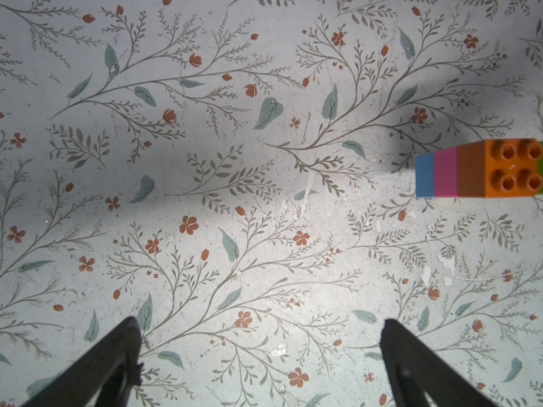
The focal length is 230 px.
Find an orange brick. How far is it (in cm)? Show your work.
Location: (498, 164)
Edges: (500, 140), (500, 197)
Size in the image = 197 - 140 = 57 px
True size ~ 3.0 cm
Distance from the camera = focal length * true size / size in the image = 230 * 3.0 / 57 = 12.1 cm
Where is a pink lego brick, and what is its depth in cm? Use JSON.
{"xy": [447, 156], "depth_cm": 16.0}
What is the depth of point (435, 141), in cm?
23.3
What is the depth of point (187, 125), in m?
0.212
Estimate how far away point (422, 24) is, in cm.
23.2
